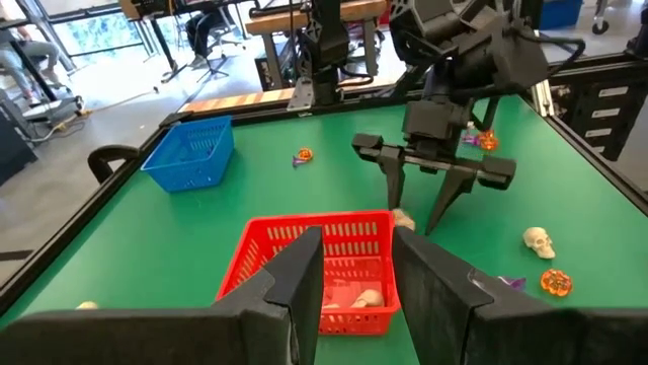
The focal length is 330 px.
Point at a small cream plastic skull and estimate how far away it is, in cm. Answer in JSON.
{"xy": [539, 242], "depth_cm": 32.2}
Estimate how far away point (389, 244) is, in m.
0.325
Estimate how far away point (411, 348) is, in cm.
27.2
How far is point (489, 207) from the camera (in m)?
0.389
